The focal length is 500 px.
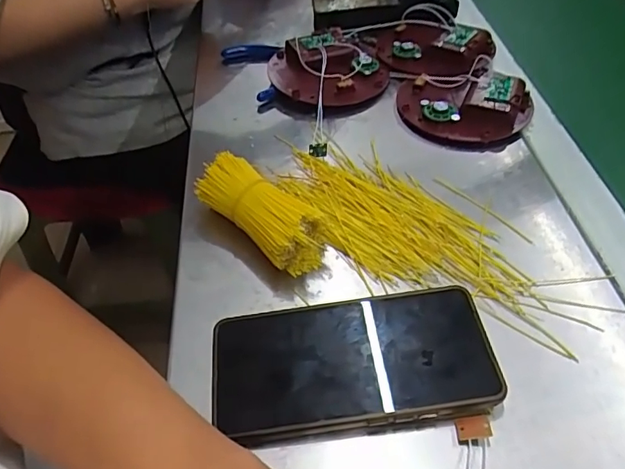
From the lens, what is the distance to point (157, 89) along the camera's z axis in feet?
2.344

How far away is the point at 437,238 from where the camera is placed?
0.361 m

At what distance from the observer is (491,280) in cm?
33.8

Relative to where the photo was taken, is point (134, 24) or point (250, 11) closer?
point (134, 24)

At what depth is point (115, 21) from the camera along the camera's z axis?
0.608m

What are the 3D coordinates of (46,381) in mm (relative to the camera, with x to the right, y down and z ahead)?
(-141, 78, 264)

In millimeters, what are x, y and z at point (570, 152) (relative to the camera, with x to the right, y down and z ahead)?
(215, -68, 423)

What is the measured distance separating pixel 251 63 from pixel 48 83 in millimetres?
303

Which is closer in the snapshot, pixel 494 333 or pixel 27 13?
pixel 494 333

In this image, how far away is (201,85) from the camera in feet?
2.326

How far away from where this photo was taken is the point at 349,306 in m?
0.317

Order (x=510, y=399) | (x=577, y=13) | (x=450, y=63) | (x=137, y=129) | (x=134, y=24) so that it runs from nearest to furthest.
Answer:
(x=510, y=399) → (x=450, y=63) → (x=134, y=24) → (x=137, y=129) → (x=577, y=13)

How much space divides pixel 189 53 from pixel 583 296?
600mm

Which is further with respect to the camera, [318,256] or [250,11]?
[250,11]

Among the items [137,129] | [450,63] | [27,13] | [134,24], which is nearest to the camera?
[450,63]

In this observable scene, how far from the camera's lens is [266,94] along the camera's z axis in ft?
1.642

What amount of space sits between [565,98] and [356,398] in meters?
1.267

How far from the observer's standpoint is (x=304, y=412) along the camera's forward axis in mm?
276

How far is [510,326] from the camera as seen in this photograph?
32.1 cm

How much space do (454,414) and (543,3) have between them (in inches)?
41.14

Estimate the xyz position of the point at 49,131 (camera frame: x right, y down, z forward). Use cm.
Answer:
(-40.3, -15.8, 76.1)

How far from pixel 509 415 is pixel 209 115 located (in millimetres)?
622

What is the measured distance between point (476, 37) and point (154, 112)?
451 mm
